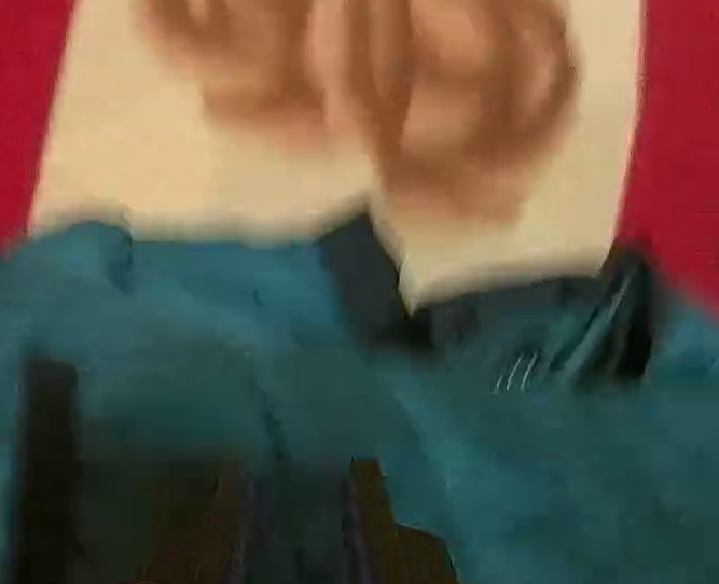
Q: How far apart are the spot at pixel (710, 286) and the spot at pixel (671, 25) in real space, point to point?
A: 0.142 meters
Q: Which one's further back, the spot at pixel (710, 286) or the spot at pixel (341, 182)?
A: The spot at pixel (710, 286)
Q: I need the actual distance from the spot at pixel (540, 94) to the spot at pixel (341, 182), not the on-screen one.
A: 0.104 meters
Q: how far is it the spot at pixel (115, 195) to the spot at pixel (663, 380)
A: 0.266 meters
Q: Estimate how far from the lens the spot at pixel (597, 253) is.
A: 0.314 meters
